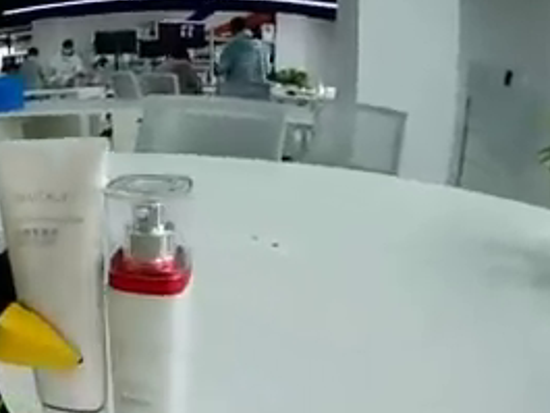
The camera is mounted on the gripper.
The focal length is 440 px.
**Question:** How much distance separates the camera from the tube at 50,270, in centimetres? A rough figure will do. Leave out the unit.
**Answer:** 19

**Question:** How much distance separates the camera from the pump bottle at 148,308, in centimetres? A rough figure will do. Leave out the unit.
**Answer:** 19

**Question:** How much distance separates the camera from point 200,117, in centimetres? A rough figure will do. Leave out the unit.
**Answer:** 126

**Question:** How much distance separates the camera from point 233,233, in centimetres? A rough figure will do. Leave out the unit.
**Answer:** 61

**Question:** How much distance separates the camera from point 306,254, in centimetres? A rough figure will do. Leave out the unit.
**Answer:** 56

**Question:** How much distance separates the camera from point 146,19, in centimetres? A rough figure will do. Leave out the unit.
**Answer:** 534

